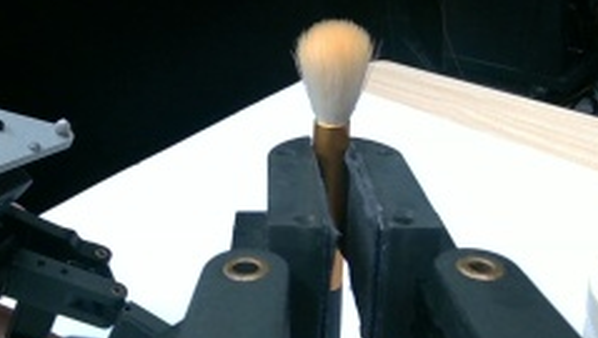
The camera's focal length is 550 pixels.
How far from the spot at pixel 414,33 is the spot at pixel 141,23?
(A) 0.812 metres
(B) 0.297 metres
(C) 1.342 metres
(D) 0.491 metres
A
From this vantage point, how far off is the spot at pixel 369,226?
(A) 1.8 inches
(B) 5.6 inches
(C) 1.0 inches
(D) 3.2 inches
D
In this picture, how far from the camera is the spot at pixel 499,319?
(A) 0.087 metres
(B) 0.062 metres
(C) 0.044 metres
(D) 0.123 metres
B
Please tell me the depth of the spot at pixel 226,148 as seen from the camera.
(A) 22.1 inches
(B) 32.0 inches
A
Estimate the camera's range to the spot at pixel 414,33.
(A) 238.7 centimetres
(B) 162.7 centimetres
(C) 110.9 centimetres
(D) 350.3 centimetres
B
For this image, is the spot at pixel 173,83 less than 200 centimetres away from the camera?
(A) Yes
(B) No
A
